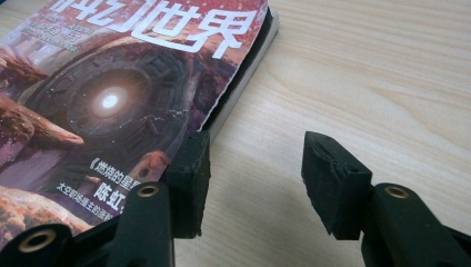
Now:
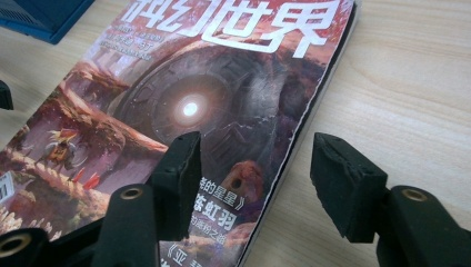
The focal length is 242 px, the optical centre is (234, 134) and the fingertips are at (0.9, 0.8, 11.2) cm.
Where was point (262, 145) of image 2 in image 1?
[173, 136]
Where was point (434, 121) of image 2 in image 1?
[329, 122]
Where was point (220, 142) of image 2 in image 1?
[134, 134]
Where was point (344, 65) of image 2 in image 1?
[262, 69]
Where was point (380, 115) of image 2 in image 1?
[287, 114]
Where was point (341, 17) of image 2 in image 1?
[256, 25]
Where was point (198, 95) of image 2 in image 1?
[120, 88]
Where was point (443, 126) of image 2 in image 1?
[335, 126]
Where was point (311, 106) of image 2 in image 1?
[222, 102]
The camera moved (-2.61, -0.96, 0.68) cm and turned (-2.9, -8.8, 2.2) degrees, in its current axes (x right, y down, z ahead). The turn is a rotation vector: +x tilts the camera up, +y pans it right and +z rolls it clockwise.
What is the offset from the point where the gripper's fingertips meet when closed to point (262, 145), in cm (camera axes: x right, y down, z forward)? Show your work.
Match in image 1: (173, 136)
Lens distortion: small
With the camera's turn undone = (173, 136) rotated by (2.9, 8.8, -2.2) degrees = (211, 125)
Parallax in x = 211 − 262 = -51 px
Pixels from centre = 211 − 234 = -23 px
Depth = (focal length × move right − pixels from centre × move ahead) ÷ parallax = (242 × (-2.61) − (-23) × 0.68) ÷ (-51) = (-631.62 − (-15.64)) ÷ (-51) = -615.98 ÷ (-51) = 12.1 cm
Right of the camera = (x − centre x) × depth ÷ focal length = (262 − 234) × 12.1 ÷ 242 = 1.4 cm
Down from the camera = (y − centre y) × depth ÷ focal length = (145 − 134) × 12.1 ÷ 242 = 0.5 cm
From the fingertips = (right, down, depth) − fingertips = (1.4, 0.5, 12.1) − (0.9, 0.8, 11.2) = (0.5, -0.3, 0.9) cm
Would closing now pinch that exact spot? maybe
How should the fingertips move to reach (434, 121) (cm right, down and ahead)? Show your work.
Match in image 1: (329, 122)
Lens distortion: small
With the camera's turn undone = (329, 122) rotated by (2.9, 8.8, -2.2) degrees = (375, 104)
Parallax in x = 375 − 434 = -59 px
Pixels from centre = 375 − 234 = 141 px
Depth = (focal length × move right − pixels from centre × move ahead) ÷ parallax = (242 × (-2.61) − 141 × 0.68) ÷ (-59) = (-631.62 − 95.88) ÷ (-59) = -727.5 ÷ (-59) = 12.3 cm
Right of the camera = (x − centre x) × depth ÷ focal length = (434 − 234) × 12.3 ÷ 242 = 10.2 cm
Down from the camera = (y − centre y) × depth ÷ focal length = (121 − 134) × 12.3 ÷ 242 = -0.7 cm
From the fingertips = (right, down, depth) − fingertips = (10.2, -0.7, 12.3) − (0.9, 0.8, 11.2) = (9.3, -1.5, 1.1) cm
Would closing now pinch that exact spot? no
